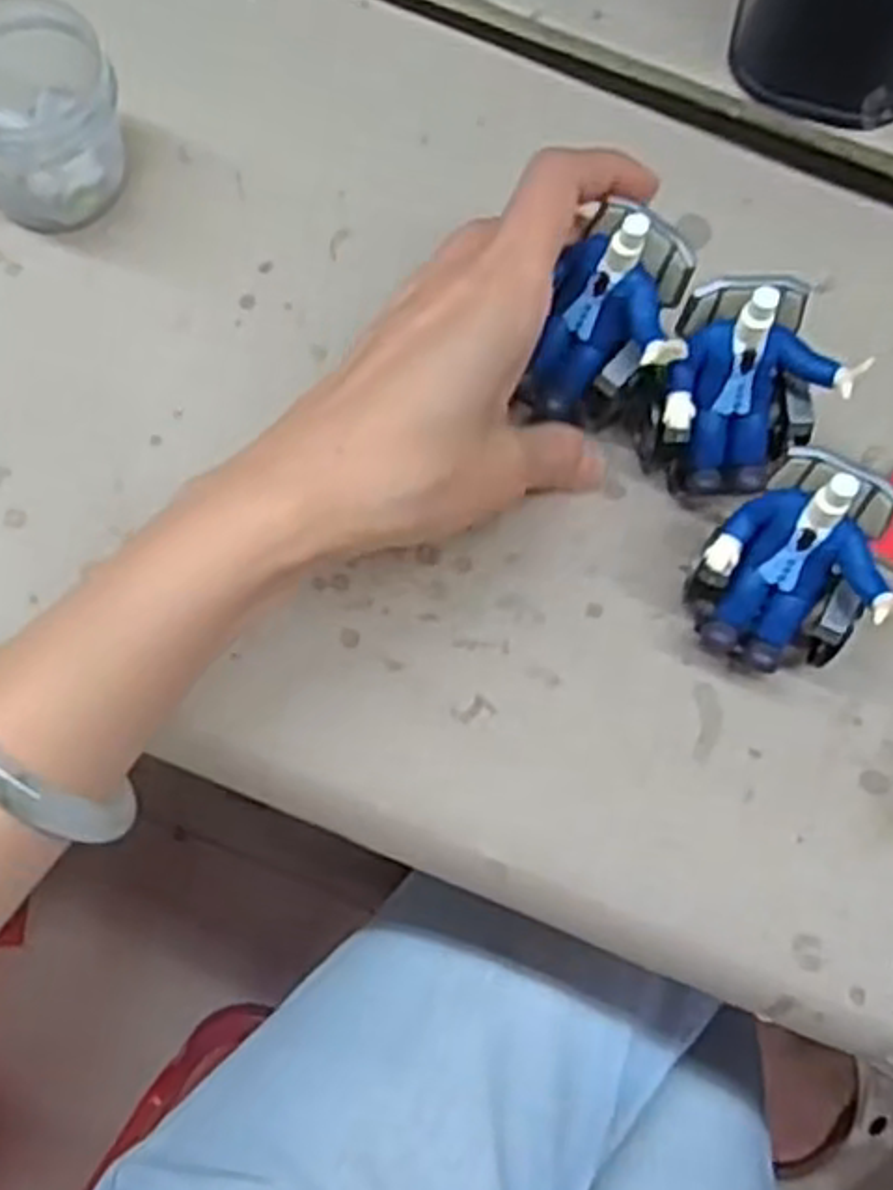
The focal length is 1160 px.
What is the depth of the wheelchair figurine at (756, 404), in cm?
34.5
